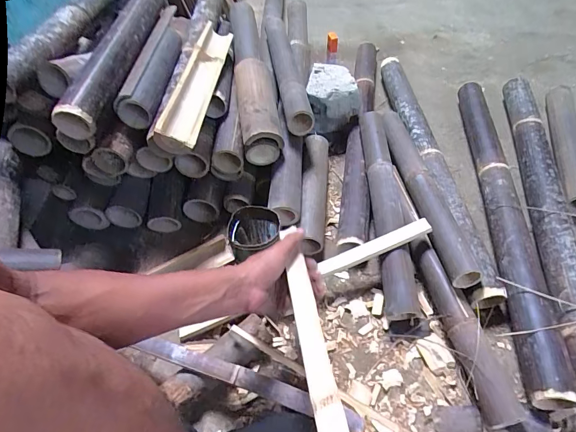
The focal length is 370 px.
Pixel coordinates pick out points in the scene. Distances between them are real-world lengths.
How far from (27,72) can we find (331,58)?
0.973m

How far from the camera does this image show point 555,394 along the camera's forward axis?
1.590 ft

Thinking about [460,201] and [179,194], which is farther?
[179,194]

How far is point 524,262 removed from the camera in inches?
23.87

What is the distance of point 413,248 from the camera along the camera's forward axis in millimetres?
674

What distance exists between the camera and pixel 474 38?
1221 mm

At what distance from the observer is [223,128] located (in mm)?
824

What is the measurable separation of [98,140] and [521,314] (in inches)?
30.32

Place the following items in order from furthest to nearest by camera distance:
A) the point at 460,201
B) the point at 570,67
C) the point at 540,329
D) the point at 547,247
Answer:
the point at 570,67
the point at 460,201
the point at 547,247
the point at 540,329

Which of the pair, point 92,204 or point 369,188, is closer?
point 369,188

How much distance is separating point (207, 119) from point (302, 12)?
93.7cm

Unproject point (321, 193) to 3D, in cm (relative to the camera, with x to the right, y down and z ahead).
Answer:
(7.5, -5.0, 80.3)

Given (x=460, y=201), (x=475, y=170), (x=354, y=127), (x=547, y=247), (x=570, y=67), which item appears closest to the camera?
(x=547, y=247)

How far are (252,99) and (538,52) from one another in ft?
3.001

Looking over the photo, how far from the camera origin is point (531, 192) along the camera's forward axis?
2.380 feet

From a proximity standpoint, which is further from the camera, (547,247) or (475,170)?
(475,170)

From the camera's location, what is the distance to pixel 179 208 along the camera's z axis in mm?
837

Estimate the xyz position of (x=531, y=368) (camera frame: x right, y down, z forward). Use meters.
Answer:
(0.359, 0.224, 0.520)

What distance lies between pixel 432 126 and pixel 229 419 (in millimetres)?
856

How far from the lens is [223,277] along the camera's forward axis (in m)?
0.466

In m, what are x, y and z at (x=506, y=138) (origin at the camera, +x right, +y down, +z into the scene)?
(0.564, -0.199, 0.891)

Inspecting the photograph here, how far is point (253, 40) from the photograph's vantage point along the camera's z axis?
1147 millimetres

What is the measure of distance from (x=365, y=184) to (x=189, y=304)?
0.470 m
